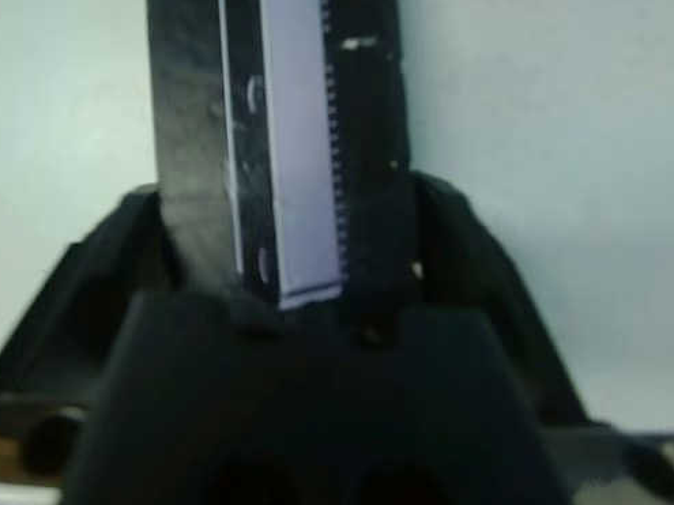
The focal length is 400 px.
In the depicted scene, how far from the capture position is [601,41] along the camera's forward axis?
0.103 meters

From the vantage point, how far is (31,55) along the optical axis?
0.094 meters

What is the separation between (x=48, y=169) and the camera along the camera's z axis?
0.321 feet

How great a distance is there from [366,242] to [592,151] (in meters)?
0.065

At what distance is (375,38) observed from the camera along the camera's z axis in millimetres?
80

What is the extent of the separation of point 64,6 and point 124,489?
0.115m

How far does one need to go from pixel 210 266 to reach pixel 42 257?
57 mm

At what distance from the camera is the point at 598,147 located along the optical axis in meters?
0.106

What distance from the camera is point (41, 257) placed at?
10.1 centimetres

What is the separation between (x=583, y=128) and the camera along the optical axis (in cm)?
10.6

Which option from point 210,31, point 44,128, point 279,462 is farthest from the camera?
point 44,128

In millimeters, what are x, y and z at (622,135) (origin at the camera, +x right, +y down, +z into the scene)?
(70, -29, 107)

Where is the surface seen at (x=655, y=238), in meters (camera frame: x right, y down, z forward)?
(0.079, -0.004, 0.110)

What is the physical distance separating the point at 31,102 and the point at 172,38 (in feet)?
0.164

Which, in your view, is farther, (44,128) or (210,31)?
(44,128)

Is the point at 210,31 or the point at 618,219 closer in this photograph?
the point at 210,31

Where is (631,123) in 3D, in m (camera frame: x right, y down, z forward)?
(0.072, -0.032, 0.106)

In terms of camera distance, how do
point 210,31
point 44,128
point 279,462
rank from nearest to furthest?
point 279,462 < point 210,31 < point 44,128

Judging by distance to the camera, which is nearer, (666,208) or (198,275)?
(198,275)

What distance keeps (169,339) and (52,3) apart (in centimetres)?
10.2

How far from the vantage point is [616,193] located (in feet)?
0.355

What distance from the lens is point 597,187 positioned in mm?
108

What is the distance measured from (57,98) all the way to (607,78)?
14.0 centimetres
